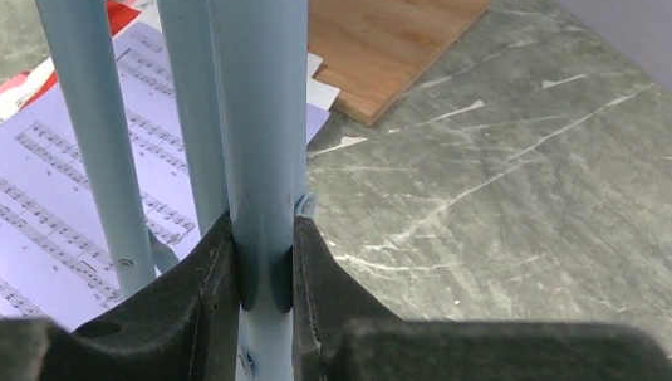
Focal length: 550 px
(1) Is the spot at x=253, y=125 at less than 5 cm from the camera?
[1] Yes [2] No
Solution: 2
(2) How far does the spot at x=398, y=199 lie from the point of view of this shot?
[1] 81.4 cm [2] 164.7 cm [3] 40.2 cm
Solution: 3
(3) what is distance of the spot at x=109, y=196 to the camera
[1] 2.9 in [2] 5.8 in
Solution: 2
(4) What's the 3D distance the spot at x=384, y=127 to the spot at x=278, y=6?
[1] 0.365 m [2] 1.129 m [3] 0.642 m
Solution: 1
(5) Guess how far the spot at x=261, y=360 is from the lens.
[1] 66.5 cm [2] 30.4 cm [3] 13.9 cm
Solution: 3
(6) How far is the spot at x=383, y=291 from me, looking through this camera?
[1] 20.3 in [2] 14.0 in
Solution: 2
